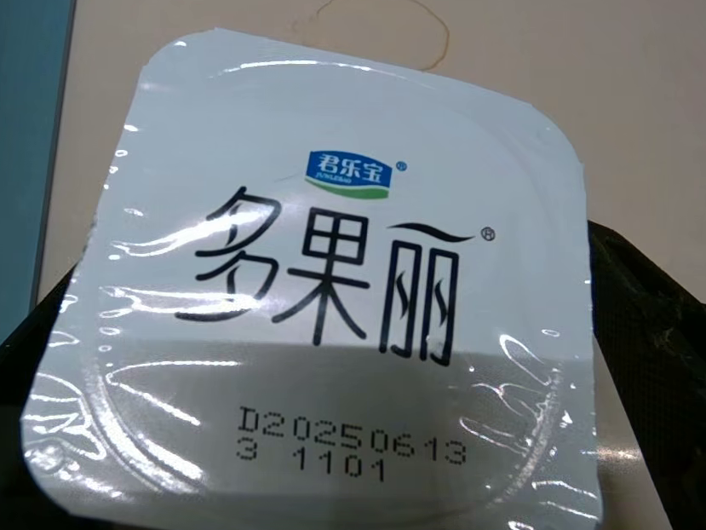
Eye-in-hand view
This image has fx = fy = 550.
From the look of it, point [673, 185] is 168 mm from the camera.
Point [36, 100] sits 142 mm from the camera.
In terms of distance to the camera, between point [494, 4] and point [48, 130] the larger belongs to point [494, 4].
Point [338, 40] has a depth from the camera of 170 mm.
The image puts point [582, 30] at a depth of 189 mm.
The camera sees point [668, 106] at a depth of 181 mm.
